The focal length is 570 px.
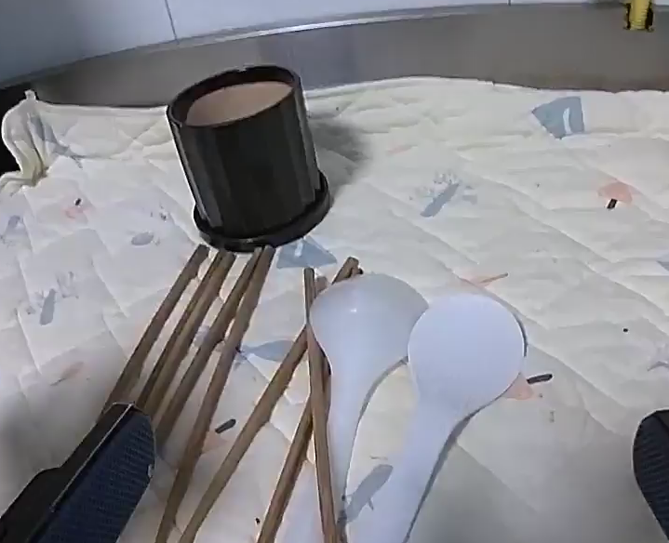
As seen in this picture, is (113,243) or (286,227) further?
(113,243)

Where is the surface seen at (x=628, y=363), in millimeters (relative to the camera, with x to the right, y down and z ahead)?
(168, 55, 295)

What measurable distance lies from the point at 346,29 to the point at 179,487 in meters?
0.398

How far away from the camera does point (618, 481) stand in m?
0.245

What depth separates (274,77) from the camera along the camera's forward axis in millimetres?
435

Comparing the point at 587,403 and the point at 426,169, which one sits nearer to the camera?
the point at 587,403

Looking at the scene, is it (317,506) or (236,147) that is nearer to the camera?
(317,506)

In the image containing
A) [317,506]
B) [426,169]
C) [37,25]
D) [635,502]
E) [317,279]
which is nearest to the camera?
[635,502]

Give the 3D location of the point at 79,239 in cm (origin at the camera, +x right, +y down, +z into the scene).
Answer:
(-23.7, -2.7, 49.2)

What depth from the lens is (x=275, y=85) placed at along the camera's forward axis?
1.434 ft

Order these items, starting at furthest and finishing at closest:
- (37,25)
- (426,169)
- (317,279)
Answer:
(37,25), (426,169), (317,279)

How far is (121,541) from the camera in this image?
0.272 meters

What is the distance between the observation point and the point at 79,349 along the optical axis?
1.270ft

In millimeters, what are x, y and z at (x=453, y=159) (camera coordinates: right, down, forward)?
(102, -97, 480)

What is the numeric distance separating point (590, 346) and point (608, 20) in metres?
0.313

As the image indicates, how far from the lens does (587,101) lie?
0.457 m

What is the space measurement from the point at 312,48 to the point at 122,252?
0.820 feet

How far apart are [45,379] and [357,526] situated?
0.814 ft

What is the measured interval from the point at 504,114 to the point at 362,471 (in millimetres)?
339

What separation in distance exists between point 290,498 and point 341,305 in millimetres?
132

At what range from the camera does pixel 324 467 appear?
11.20 inches

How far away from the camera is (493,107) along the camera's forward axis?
480 millimetres

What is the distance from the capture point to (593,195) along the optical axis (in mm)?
410
